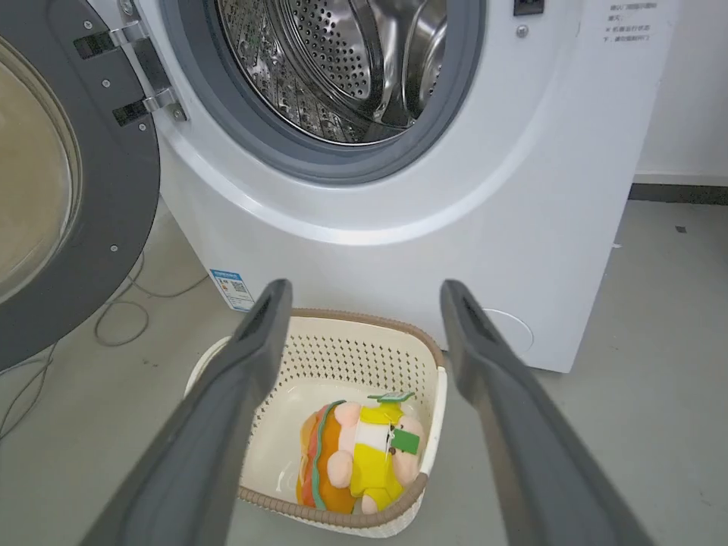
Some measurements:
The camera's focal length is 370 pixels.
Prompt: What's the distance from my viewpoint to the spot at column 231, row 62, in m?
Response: 0.461 m

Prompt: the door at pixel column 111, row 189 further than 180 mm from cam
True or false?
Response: true

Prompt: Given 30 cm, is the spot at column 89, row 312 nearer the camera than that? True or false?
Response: false

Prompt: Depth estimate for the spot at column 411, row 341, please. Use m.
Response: 0.479 m

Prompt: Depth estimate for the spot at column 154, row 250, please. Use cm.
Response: 104.0 cm

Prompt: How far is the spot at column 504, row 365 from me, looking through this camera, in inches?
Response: 3.2 in

